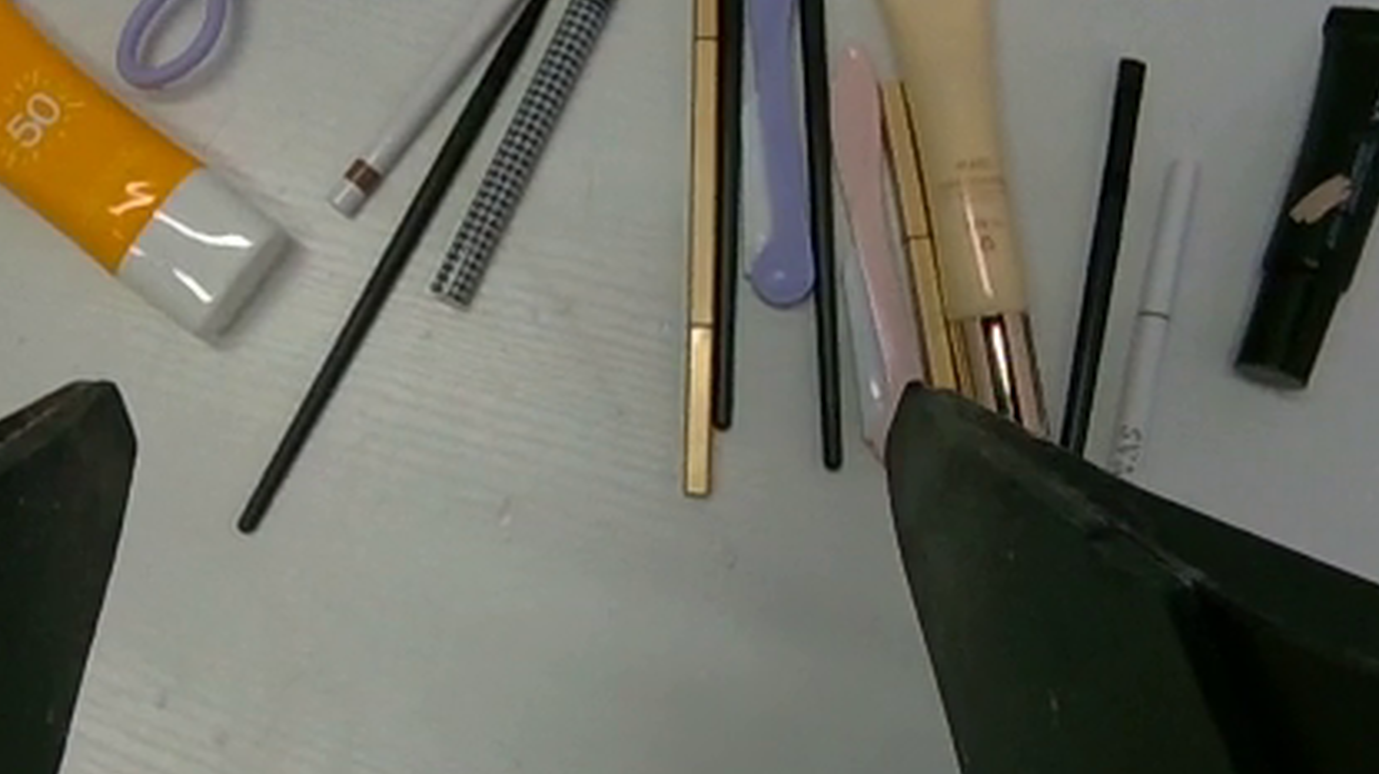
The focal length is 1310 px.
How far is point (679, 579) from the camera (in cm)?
30.5
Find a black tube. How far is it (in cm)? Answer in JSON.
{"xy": [1350, 187], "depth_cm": 29.3}
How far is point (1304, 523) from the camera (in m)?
0.294
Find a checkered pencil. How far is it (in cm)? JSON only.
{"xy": [553, 74], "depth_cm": 32.9}
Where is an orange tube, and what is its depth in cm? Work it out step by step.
Location: (64, 144)
Edges: (43, 217), (134, 110)
Size in the image = sqrt((134 - 43)**2 + (217 - 110)**2) = 140 px
True size ~ 3.5 cm
Distance from the camera = focal length * true size / size in the image = 1310 * 3.5 / 140 = 32.8 cm
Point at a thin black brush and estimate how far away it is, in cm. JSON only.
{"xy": [403, 240], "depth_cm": 32.7}
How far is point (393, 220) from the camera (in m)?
0.332
